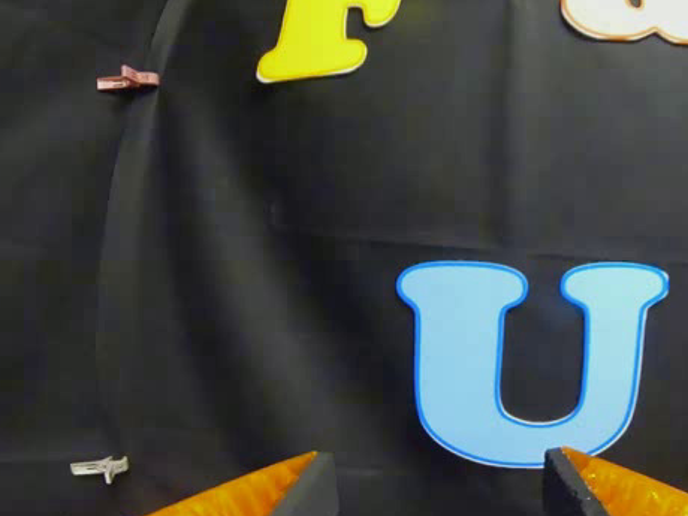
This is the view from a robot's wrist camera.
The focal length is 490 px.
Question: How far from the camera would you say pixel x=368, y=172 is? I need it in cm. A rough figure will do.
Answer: 64 centimeters

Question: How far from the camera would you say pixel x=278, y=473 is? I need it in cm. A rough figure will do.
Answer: 13 centimeters

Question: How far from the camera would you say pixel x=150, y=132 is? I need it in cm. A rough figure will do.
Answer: 77 centimeters

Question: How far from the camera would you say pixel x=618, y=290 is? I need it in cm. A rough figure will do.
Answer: 50 centimeters

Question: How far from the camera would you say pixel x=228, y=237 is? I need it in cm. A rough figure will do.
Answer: 70 centimeters

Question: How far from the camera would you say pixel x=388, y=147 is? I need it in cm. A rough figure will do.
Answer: 63 centimeters

